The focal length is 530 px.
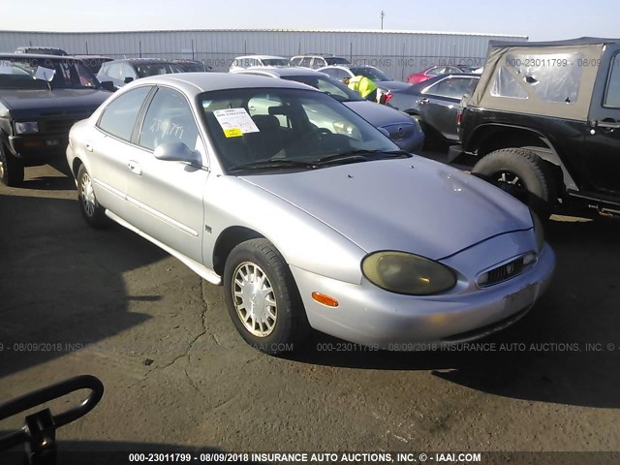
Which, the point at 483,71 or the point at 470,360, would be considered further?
the point at 483,71

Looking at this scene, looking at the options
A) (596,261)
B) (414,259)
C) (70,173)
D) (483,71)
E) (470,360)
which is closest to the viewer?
(414,259)

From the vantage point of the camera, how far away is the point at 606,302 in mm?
3809

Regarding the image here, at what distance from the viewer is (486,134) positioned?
5.33 m

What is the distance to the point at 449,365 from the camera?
3.07 metres

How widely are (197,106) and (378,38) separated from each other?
104 feet

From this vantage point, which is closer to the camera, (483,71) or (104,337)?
(104,337)

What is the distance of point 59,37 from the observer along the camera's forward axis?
3397 centimetres

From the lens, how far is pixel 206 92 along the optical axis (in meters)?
3.81

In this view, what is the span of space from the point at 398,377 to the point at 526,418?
26.8 inches

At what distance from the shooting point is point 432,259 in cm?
265

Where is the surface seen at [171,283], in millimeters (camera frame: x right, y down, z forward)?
(-1086, 400, 4156)

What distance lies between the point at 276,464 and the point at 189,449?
16.6 inches

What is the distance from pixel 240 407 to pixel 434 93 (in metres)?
8.50

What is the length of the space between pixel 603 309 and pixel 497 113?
220 cm

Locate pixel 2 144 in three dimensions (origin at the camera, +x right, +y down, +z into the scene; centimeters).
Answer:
(-390, -111, 669)

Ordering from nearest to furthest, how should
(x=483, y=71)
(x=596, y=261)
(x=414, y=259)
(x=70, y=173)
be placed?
1. (x=414, y=259)
2. (x=596, y=261)
3. (x=483, y=71)
4. (x=70, y=173)

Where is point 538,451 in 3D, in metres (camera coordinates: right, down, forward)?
(1.05, 1.01, 2.42)

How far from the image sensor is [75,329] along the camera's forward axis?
3.46 metres

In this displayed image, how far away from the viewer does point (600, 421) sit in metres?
2.61

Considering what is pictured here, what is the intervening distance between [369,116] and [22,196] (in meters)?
4.78

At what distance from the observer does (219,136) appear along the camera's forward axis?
11.6 ft
